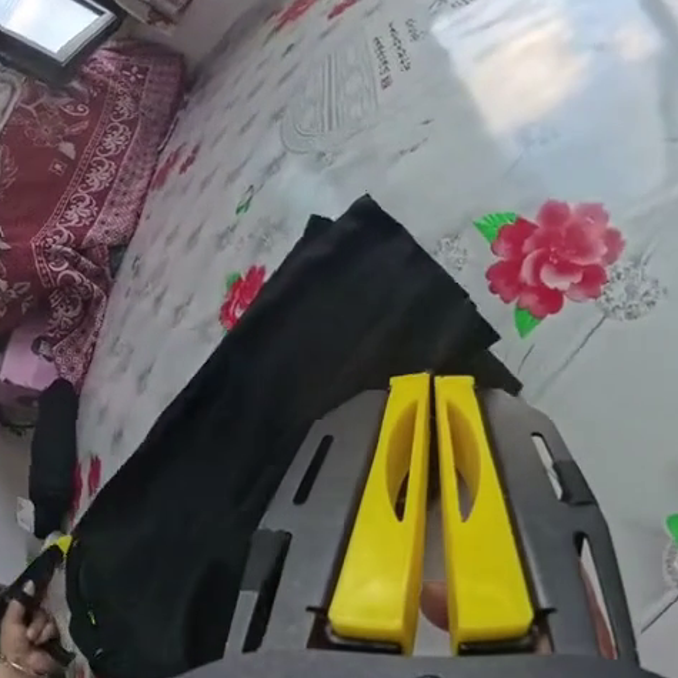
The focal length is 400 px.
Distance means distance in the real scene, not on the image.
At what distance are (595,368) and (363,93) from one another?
372 millimetres

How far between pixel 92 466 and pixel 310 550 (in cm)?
69.8

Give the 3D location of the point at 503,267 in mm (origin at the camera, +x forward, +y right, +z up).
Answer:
(207, 89, 41)

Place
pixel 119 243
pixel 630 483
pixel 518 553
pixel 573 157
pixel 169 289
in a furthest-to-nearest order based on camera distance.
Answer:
1. pixel 119 243
2. pixel 169 289
3. pixel 573 157
4. pixel 630 483
5. pixel 518 553

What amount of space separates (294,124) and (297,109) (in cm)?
3.8

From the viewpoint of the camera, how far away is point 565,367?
6.49 inches

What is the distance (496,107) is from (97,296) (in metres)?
0.86

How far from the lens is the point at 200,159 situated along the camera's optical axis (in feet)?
2.29

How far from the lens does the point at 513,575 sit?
0.06 meters

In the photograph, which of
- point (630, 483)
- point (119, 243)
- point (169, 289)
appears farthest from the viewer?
point (119, 243)

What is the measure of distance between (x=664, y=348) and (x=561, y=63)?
23.2cm

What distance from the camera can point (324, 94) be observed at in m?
0.45

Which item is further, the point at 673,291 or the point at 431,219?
the point at 431,219

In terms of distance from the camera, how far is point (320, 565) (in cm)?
6.6

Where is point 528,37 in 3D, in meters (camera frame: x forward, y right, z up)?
(0.263, 0.143, 0.260)

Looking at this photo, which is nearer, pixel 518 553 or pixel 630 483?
pixel 518 553

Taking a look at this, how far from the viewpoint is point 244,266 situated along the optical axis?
416mm

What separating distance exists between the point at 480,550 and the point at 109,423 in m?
0.66

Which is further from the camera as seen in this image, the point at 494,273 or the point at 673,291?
the point at 494,273

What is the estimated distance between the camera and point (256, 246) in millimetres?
413

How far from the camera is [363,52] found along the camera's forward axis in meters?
0.44

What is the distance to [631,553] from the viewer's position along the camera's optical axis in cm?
11.6

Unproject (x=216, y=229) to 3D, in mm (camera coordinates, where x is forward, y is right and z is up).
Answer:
(511, -161, 143)
